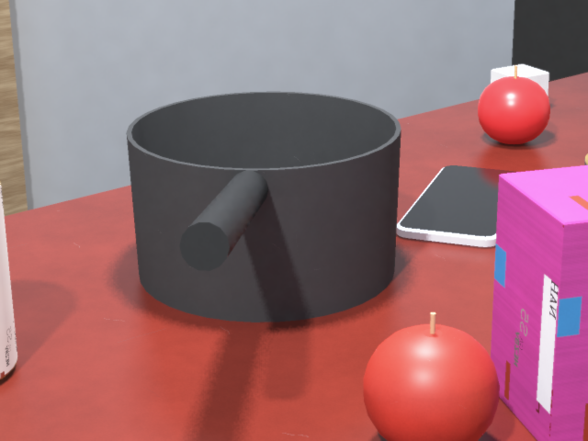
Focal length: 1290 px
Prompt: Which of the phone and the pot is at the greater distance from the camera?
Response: I'd go with the phone.

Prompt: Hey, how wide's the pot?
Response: I'd estimate 161 mm.

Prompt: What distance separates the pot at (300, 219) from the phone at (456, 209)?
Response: 206 mm

